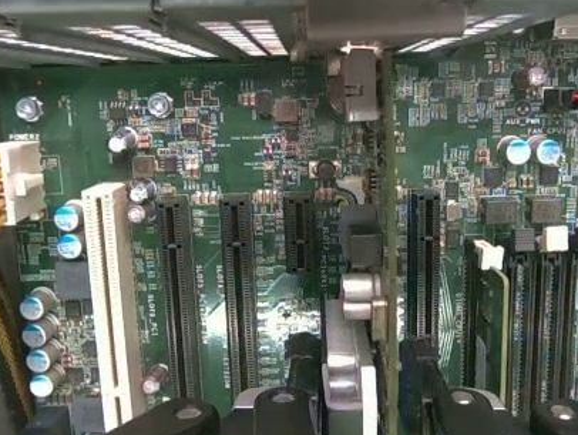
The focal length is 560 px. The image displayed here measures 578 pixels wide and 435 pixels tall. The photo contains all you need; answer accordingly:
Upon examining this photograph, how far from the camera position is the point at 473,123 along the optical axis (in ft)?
0.59

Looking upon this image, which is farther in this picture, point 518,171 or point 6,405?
point 6,405

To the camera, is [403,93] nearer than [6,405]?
Yes

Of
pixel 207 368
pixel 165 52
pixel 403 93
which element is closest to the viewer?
pixel 165 52

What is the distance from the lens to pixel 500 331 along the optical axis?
16.2 centimetres

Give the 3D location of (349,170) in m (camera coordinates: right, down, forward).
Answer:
(0.020, -0.016, 0.184)

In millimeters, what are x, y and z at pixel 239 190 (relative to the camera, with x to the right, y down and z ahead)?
(-16, -9, 187)

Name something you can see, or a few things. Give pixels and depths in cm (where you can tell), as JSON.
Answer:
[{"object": "gpu", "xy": [365, 307]}, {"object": "green motherboard", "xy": [229, 141], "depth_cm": 18.4}]

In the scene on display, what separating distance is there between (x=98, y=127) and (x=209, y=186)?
0.132 feet

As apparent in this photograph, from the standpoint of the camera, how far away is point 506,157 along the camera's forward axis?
7.10 inches

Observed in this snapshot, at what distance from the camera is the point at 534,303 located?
188 mm

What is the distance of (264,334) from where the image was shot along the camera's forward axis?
7.75 inches

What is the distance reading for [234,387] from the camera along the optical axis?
0.20 meters

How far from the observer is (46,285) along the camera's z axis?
197 mm

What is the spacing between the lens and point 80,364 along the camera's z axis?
20.2 centimetres

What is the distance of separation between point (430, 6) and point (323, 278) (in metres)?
0.13

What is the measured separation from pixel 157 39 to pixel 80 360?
133 mm
